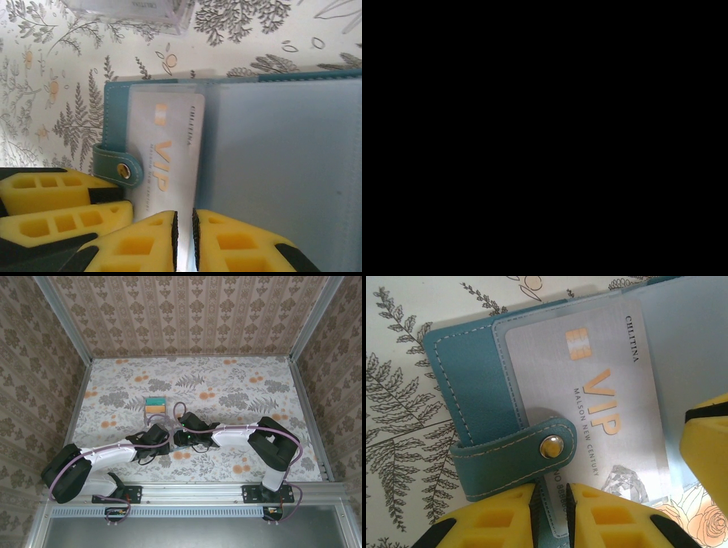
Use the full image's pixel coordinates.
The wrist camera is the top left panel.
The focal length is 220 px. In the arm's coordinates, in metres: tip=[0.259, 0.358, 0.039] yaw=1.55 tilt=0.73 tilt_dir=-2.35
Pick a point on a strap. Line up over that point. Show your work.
Strap: pixel (116, 164)
Going straight down, the gripper lands at: (207, 207)
Error right in the picture ≈ -0.054 m
Error up in the picture ≈ 0.021 m
Picture right, in the arm's axes = (cos(yaw), sin(yaw)) = (cos(1.55), sin(1.55)) = (0.021, 1.000)
Picture up, in the arm's axes = (-sin(yaw), cos(yaw)) = (-1.000, 0.021)
Move = error right · picture right + error up · picture up = -0.054 · (0.021, 1.000) + 0.021 · (-1.000, 0.021) = (-0.022, -0.054) m
Target = tip + move = (0.259, 0.358) + (-0.022, -0.054) = (0.237, 0.304) m
Distance to move = √((-0.022)² + (-0.054)²) = 0.058 m
Already lined up (within 0.02 m)? 0.058 ≥ 0.02, so no
